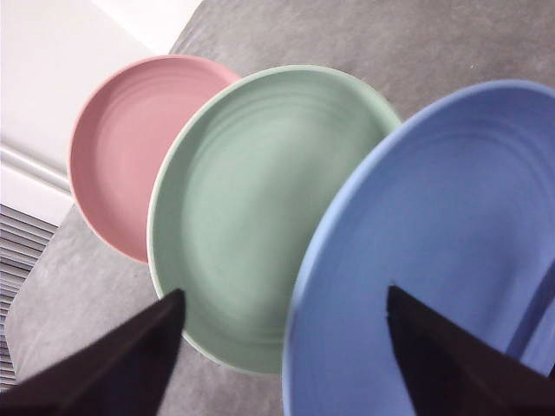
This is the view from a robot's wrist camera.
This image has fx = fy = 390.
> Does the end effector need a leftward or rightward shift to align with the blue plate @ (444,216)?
To line up with the blue plate @ (444,216), the gripper must shift right.
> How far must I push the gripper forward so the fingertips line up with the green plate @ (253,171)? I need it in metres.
The approach depth from the fingertips to the green plate @ (253,171) is about 0.130 metres.
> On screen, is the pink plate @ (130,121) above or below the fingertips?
The pink plate @ (130,121) appears above the fingertips in the shot.
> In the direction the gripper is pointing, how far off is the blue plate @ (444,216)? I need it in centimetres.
Along the gripper's pointing direction, the blue plate @ (444,216) lies ahead of the fingertips by 5.0 centimetres.
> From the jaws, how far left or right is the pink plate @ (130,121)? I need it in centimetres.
The side offset from the fingertips to the pink plate @ (130,121) works out to 13.9 centimetres to the left.
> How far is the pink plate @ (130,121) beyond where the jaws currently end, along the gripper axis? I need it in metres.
Counting only the direction the gripper points, the pink plate @ (130,121) is ahead of the jaw tips by 0.255 metres.
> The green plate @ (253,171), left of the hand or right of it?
With the gripper as reference, the green plate @ (253,171) sits to the left.
